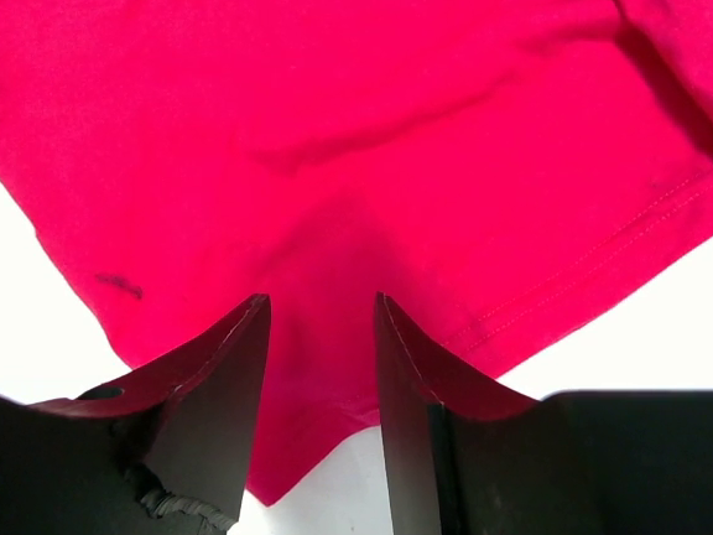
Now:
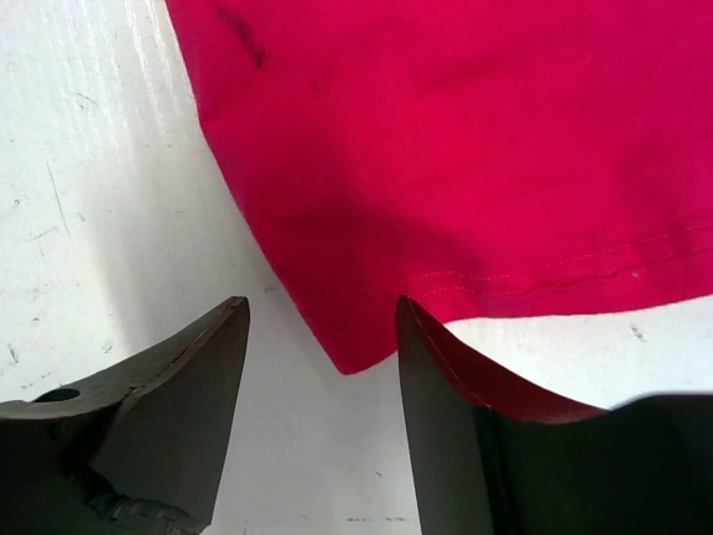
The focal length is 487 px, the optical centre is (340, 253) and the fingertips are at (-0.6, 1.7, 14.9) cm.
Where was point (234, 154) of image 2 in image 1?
[137, 354]
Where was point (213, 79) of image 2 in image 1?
[109, 318]
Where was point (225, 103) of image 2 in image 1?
[123, 328]
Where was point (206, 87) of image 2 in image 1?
[103, 324]
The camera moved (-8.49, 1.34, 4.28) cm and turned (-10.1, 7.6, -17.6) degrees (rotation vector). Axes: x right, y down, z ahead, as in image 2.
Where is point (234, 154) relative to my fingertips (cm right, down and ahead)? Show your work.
Same point in image 1: (137, 354)
Lens distortion: small
With the camera's turn undone = (137, 354) rotated by (10.1, -7.6, 17.6) degrees = (50, 192)
Parallax in x = 50 − 234 = -184 px
Pixels from centre = 50 − 340 = -290 px
Depth = (focal length × move right − pixels from centre × move ahead) / parallax = (487 × (-8.49) − (-290) × 4.28) / (-184) = (-4134.63 − (-1241.2)) / (-184) = -2893.43 / (-184) = 15.7 cm
Right of the camera = (x − centre x) × depth / focal length = (234 − 340) × 15.7 / 487 = -3.4 cm
Down from the camera = (y − centre y) × depth / focal length = (154 − 253) × 15.7 / 487 = -3.2 cm
From the fingertips = (right, down, depth) − fingertips = (-3.4, -3.2, 15.7) − (-0.6, 1.7, 14.9) = (-2.8, -4.9, 0.8) cm
If I closed now, would that point be between the fingertips? no
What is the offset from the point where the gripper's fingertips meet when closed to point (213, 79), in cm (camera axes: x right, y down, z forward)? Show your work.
Same point in image 1: (109, 318)
Lens distortion: small
With the camera's turn undone = (109, 318) rotated by (10.1, -7.6, 17.6) degrees = (27, 145)
Parallax in x = 27 − 213 = -186 px
Pixels from centre = 27 − 340 = -313 px
Depth = (focal length × move right − pixels from centre × move ahead) / parallax = (487 × (-8.49) − (-313) × 4.28) / (-186) = (-4134.63 − (-1339.64)) / (-186) = -2794.99 / (-186) = 15.0 cm
Right of the camera = (x − centre x) × depth / focal length = (213 − 340) × 15.0 / 487 = -3.9 cm
Down from the camera = (y − centre y) × depth / focal length = (79 − 253) × 15.0 / 487 = -5.4 cm
From the fingertips = (right, down, depth) − fingertips = (-3.9, -5.4, 15.0) − (-0.6, 1.7, 14.9) = (-3.3, -7.1, 0.1) cm
If I closed now, would that point be between the fingertips? no
